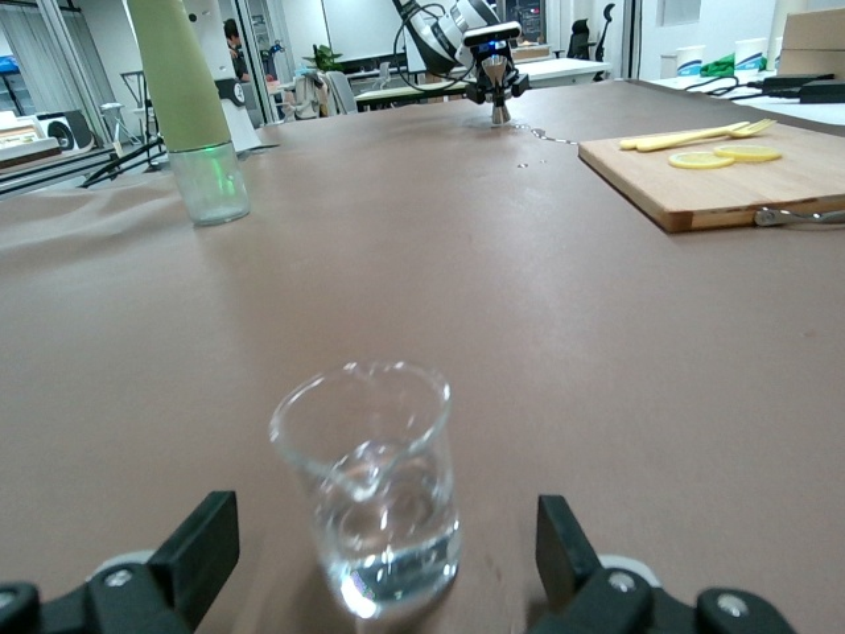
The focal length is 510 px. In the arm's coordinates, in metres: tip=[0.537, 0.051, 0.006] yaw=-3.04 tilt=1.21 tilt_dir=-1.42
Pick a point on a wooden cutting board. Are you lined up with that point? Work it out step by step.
Wooden cutting board: at (806, 181)
Where the gripper would land if lowered straight down: (394, 514)
Offset right in the image ≈ 0.322 m
Offset up in the image ≈ 0.285 m
Image right, in the arm's axes = (cos(yaw), sin(yaw)) = (cos(-3.04), sin(-3.04)) = (-0.995, -0.101)
Image up, in the arm's axes = (-sin(yaw), cos(yaw)) = (0.101, -0.995)
Move = offset right × image right + offset up × image up = 0.322 × (-0.995, -0.101) + 0.285 × (0.101, -0.995) = (-0.292, -0.316) m
Goal = tip + move = (0.537, 0.051) + (-0.292, -0.316) = (0.245, -0.265) m
Distance to move = √((-0.292)² + (-0.316)²) = 0.430 m
Lined up (within 0.02 m)? 0.430 ≥ 0.02, so no
